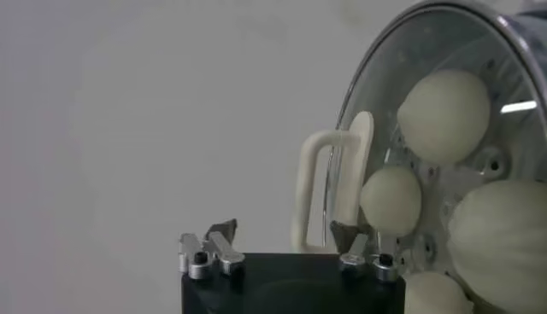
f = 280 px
Taking depth into account, pixel x=129, y=235 and pixel x=79, y=270 are thirteen centimetres apart.
Relative to the camera, pixel x=502, y=298 sits at a depth of nineteen centimetres.
From where the picture was taken, pixel x=104, y=257 is about sixty centimetres away.
The additional distance from the camera to pixel x=20, y=190, beyond pixel x=505, y=294, is forty centimetres.
Looking through the camera, pixel x=20, y=131 is about fifty-seven centimetres away.
In the real scene, pixel x=505, y=294 and pixel x=20, y=190 are separated by seventy-nine centimetres, point to point.
Pixel x=20, y=131 and pixel x=502, y=298 are seventy-nine centimetres apart.
From where the picture was taken, pixel x=129, y=235 is about sixty centimetres away.
